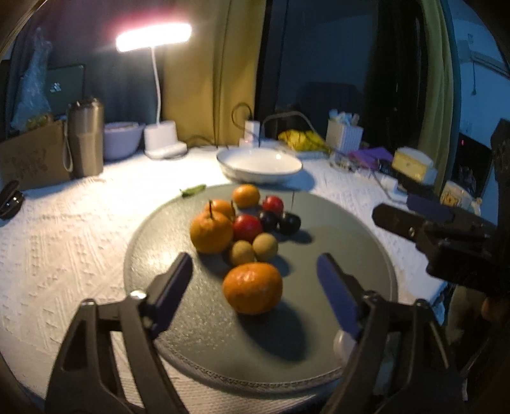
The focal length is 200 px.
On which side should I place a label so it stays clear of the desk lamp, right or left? right
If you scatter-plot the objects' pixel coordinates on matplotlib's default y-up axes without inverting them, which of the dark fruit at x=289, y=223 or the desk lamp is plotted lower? the desk lamp
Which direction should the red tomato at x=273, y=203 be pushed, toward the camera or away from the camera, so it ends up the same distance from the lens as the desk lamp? away from the camera
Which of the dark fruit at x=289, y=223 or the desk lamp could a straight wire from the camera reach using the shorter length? the dark fruit
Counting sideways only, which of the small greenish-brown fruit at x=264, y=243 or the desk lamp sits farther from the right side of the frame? the desk lamp
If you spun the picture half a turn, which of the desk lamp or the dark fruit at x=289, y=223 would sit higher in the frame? the dark fruit
